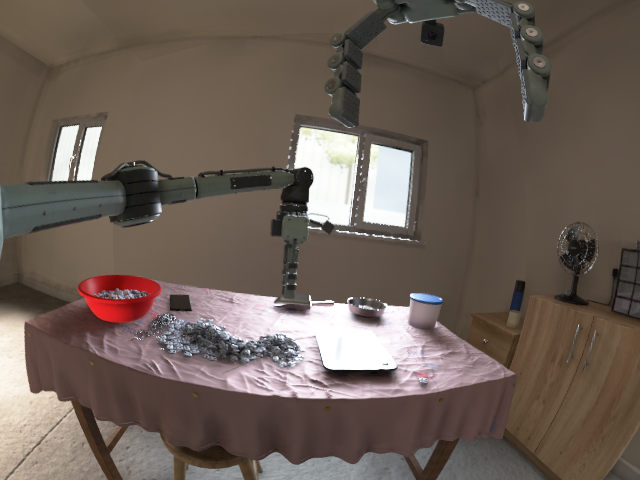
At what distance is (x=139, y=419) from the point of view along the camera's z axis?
1.182ft

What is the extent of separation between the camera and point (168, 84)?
1729 millimetres

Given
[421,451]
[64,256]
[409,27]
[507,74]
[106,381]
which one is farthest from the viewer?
[64,256]

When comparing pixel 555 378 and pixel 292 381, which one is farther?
pixel 555 378

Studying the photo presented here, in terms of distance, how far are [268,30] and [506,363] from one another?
2933 millimetres

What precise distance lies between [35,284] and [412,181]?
13.263ft

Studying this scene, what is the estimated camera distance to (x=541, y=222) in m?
1.341

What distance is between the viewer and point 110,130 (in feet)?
5.534

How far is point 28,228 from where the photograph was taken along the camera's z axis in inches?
5.16

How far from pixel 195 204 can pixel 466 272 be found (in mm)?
2385

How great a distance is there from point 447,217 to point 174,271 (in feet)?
7.571

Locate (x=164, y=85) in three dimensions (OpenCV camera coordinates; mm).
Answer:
(-1345, -1336, 1725)

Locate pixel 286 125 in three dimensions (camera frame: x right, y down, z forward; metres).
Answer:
(-0.257, -0.880, 1.883)

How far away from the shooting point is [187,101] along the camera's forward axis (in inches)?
69.61

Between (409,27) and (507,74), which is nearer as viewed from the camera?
(409,27)

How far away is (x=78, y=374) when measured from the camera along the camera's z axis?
1.123 ft

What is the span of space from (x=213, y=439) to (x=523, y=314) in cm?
192.8

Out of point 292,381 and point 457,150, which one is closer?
point 292,381

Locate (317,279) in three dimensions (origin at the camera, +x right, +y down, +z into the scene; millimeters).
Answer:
(-19, 301, 1991)

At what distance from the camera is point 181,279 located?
6.122ft

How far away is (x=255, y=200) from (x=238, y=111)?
2.415 feet

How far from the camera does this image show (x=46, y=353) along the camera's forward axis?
327 mm

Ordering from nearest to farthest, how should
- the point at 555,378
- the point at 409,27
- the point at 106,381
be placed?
the point at 106,381 → the point at 555,378 → the point at 409,27
